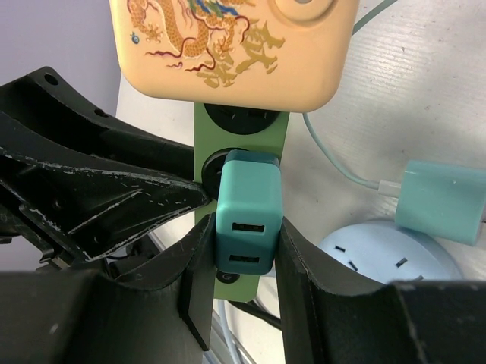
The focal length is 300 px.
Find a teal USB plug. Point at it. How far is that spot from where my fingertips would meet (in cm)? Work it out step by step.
Where the fingertips would meet: pixel (246, 222), depth ≈ 14.9 cm
Teal USB plug: pixel (244, 220), depth ≈ 11.9 cm
Forward = object depth - fingertip depth = 11.9 - 14.9 = -3.0 cm
Right of the fingertips ≈ 0.0 cm
Down from the fingertips ≈ -0.5 cm
Straight-line distance = √(forward² + right² + down²) = √((-3.0)² + 0.0² + (-0.5)²) = 3.0 cm
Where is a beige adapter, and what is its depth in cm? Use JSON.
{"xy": [232, 46], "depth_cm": 9.0}
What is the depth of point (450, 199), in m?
0.161
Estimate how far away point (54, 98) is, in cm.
17.1
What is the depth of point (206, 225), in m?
0.127
